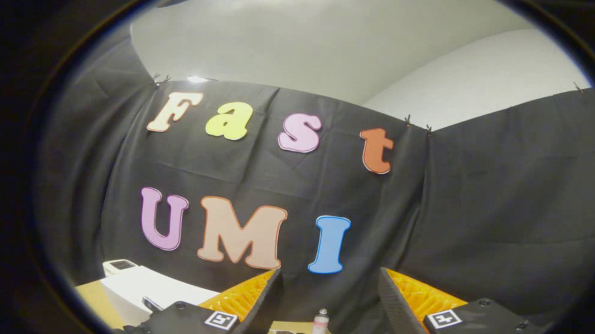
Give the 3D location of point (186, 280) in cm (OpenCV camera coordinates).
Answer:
(-56.1, 56.1, 64.0)

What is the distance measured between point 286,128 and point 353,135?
0.364 metres

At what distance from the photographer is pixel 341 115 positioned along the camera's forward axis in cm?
104.2

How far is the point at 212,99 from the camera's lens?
0.965 m

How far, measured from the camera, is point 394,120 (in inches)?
43.11

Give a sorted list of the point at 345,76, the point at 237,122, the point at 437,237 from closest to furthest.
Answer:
the point at 437,237
the point at 237,122
the point at 345,76

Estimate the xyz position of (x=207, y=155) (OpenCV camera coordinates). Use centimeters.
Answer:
(-43.0, -7.3, 85.3)

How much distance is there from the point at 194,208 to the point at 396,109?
82.98 inches

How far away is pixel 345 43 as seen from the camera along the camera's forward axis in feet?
5.690

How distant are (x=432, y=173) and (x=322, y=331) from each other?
1.102m

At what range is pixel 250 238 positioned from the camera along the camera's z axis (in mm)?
758

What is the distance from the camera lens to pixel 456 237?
571 millimetres

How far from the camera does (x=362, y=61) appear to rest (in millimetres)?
1972

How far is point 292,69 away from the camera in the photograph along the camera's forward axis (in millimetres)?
2383

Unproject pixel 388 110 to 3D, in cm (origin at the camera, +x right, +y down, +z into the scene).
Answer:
(103.7, -78.7, 201.2)

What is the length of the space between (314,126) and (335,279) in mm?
877

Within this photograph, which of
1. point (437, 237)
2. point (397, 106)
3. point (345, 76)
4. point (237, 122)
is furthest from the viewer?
point (345, 76)

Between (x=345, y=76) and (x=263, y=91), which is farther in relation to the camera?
(x=345, y=76)

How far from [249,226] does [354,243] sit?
20.06 inches

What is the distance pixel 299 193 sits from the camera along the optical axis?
0.865m

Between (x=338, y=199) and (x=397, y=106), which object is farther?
(x=397, y=106)

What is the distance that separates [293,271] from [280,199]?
0.379 meters

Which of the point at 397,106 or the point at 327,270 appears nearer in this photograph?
the point at 327,270
